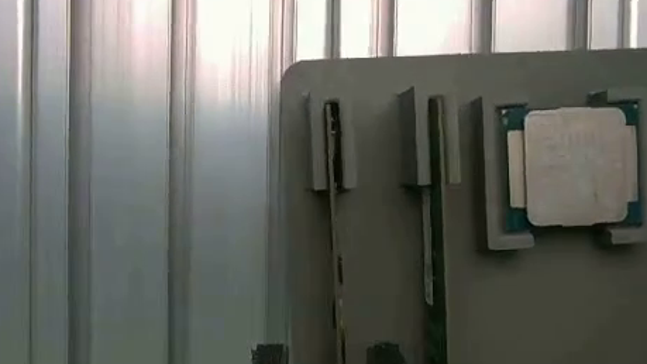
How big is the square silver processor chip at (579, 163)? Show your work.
True size ≈ 4.3 cm
Edge pixels: (578, 107), (582, 224)
Apparent size = sqrt((582 - 578)^2 + (224 - 107)^2) = 117 px
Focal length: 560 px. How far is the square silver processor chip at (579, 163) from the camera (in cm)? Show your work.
Depth = focal length * true size / apparent size = 560 * 4.3 / 117 = 20.6 cm
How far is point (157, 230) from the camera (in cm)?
22.1
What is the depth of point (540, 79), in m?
0.22
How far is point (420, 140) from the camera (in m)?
0.20
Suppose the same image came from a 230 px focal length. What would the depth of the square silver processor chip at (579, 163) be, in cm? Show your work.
Depth = focal length * true size / apparent size = 230 * 4.3 / 117 = 8.5 cm
